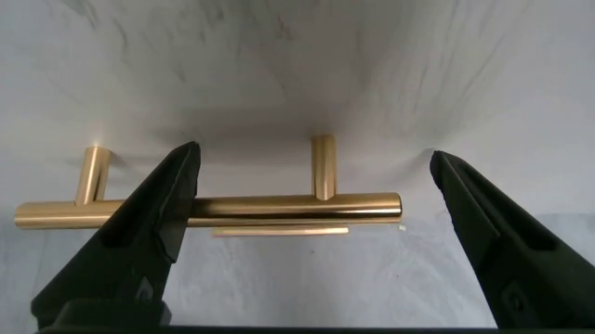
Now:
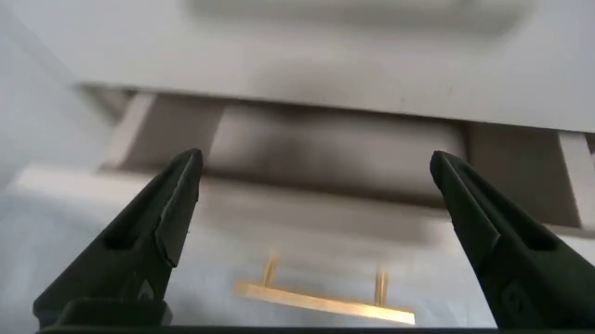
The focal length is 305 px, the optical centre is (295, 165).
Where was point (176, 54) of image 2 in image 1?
out of view
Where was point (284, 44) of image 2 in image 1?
out of view
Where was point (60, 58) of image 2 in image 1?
out of view
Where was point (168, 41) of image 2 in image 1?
out of view
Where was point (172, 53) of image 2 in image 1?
out of view
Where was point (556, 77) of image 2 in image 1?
out of view
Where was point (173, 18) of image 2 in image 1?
out of view
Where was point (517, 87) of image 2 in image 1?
out of view
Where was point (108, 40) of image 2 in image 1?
out of view
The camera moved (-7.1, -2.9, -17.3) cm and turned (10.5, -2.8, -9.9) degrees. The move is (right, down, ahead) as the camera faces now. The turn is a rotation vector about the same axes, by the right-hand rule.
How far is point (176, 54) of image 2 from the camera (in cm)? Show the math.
In image 1: out of view, so can't triangulate
Estimated depth ~ 17.6 cm
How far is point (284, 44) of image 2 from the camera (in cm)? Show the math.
In image 1: out of view, so can't triangulate
Estimated depth ~ 16.3 cm
